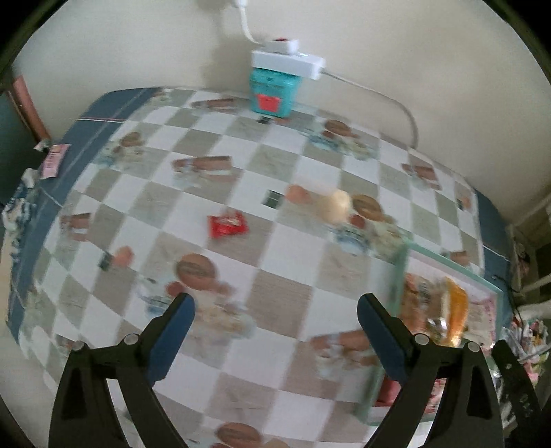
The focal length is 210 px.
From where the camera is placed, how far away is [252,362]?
19.3 centimetres

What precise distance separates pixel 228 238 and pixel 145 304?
12.8cm

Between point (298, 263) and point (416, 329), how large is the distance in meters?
0.160

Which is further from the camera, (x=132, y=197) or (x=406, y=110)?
(x=406, y=110)

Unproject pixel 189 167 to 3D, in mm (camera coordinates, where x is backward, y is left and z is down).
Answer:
(-282, 125, -102)

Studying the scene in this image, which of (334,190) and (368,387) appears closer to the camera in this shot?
(368,387)

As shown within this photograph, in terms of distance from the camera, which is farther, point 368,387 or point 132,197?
point 132,197

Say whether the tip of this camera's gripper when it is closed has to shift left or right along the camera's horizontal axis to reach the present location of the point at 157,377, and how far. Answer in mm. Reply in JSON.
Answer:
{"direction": "left", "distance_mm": 45}

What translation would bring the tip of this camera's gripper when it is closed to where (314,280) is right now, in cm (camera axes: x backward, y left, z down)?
(-10.4, -4.6, 1.5)

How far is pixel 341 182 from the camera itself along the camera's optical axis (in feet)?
0.965

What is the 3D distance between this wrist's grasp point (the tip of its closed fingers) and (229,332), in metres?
0.109

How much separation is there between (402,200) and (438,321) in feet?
0.662

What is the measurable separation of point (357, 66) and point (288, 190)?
10.55 inches

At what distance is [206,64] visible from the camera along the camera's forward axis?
323 millimetres

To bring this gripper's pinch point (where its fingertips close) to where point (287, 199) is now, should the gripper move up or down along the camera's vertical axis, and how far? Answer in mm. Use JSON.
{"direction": "up", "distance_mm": 83}

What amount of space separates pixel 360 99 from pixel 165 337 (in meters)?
0.444

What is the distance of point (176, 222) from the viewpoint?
0.247m

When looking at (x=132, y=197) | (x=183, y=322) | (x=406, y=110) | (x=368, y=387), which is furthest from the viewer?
(x=406, y=110)

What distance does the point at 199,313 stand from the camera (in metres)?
0.208

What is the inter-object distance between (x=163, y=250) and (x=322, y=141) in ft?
0.967

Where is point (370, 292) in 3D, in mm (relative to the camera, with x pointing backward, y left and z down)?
(-234, -117, 68)

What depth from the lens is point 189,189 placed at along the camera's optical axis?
0.878 feet

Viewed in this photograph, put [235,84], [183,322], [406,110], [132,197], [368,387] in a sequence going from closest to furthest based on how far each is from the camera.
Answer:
[183,322]
[368,387]
[132,197]
[406,110]
[235,84]

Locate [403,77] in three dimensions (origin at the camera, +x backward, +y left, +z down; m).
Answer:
(-0.239, -0.228, -0.281)

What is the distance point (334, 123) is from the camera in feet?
1.151

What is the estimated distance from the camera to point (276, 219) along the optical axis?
260 millimetres

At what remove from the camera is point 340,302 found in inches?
8.92
